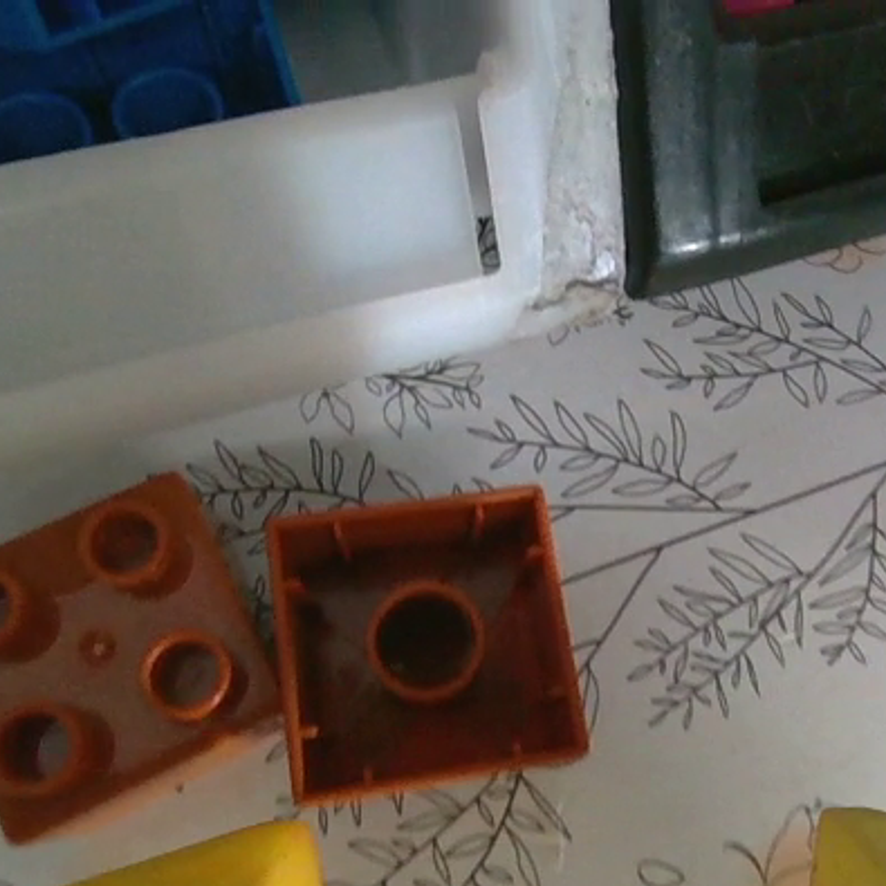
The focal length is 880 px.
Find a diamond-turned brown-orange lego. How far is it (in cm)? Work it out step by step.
Location: (97, 651)
Opposite edges: (41, 529), (150, 778)
Size in the image = sqrt((150 - 41)^2 + (778 - 529)^2) = 272 px
Actual size ≈ 3.3 cm
Distance = focal length * actual size / size in the image = 880 * 3.3 / 272 = 10.7 cm
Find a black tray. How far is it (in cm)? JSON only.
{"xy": [795, 133], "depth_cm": 9.6}
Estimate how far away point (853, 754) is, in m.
0.123
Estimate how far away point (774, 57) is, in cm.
9.3
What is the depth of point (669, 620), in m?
0.124
